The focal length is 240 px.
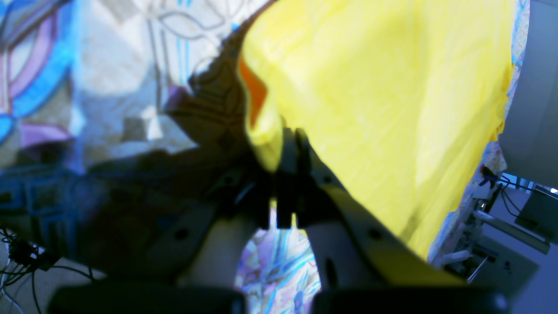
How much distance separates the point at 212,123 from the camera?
92 millimetres

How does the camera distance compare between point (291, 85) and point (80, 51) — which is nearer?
point (80, 51)

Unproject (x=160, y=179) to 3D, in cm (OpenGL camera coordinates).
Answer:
(-4.4, -0.7, -8.5)

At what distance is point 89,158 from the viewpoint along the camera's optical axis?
0.07 m

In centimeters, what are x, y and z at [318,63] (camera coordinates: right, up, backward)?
(1.7, 4.8, -11.8)

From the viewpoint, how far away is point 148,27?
68 mm

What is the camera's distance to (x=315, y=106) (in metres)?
0.13

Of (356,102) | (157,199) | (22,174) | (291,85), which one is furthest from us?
(356,102)

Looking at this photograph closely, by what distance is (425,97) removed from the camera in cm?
23.4

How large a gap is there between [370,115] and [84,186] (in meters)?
0.16

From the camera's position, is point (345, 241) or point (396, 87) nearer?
point (345, 241)

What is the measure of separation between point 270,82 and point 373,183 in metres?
0.15

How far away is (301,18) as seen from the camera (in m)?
0.10

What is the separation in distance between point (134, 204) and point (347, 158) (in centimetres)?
13.1

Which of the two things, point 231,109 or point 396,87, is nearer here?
point 231,109

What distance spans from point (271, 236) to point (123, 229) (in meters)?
0.07

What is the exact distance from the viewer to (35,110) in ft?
0.19

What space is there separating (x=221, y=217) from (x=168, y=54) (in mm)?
53

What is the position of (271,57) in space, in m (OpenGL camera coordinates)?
(-0.005, 0.042, -0.098)

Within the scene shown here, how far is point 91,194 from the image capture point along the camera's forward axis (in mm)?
72

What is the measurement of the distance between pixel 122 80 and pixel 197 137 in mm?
29

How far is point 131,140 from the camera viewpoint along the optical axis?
0.07 m

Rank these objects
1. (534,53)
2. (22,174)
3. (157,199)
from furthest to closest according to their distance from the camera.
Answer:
(534,53) > (157,199) > (22,174)
